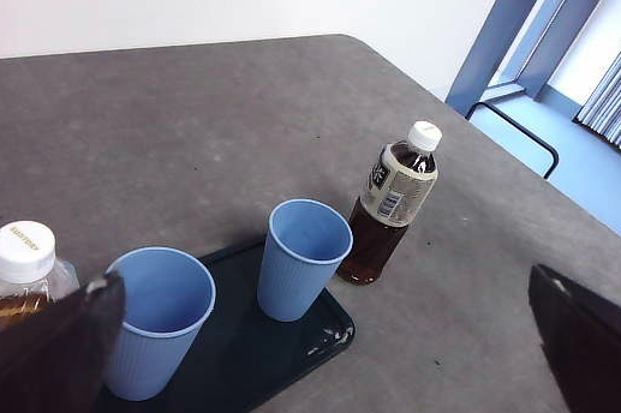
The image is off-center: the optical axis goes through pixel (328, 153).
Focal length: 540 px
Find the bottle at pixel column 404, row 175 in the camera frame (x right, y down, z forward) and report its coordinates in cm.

7.7, 2.3, 55.3

